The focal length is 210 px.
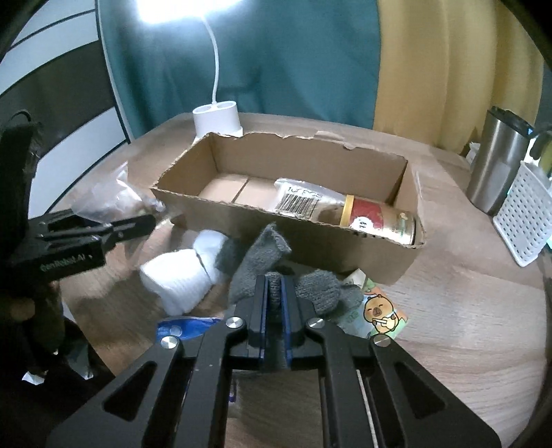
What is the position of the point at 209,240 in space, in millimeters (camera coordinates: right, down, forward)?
(-59, 13, 186)

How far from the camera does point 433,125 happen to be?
0.334m

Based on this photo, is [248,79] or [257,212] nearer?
[257,212]

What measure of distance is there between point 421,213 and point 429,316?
0.096 m

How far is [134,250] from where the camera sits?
0.166 meters

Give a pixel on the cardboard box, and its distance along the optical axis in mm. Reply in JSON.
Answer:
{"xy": [310, 241], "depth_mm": 161}

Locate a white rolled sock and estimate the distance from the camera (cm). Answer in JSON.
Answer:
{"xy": [186, 272], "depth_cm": 16.0}

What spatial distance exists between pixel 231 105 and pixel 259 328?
1.336 ft

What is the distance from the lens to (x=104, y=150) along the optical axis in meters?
0.452

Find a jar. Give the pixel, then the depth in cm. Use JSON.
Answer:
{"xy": [376, 221], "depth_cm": 15.2}

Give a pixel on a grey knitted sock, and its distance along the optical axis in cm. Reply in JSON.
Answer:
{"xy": [262, 255], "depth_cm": 13.9}

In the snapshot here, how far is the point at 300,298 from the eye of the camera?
101mm

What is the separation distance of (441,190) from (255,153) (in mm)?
294

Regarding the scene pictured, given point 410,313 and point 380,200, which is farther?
point 380,200

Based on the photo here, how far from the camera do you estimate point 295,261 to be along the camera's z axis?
19.3 cm

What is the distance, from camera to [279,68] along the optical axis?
1.287 ft

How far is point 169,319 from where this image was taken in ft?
0.478

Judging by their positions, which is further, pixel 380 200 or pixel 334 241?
pixel 380 200

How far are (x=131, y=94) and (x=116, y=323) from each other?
617 mm

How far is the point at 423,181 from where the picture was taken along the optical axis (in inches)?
10.96

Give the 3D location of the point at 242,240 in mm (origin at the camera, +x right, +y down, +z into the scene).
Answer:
(-29, 13, 189)

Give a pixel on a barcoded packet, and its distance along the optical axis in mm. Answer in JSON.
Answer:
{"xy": [304, 200], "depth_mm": 205}
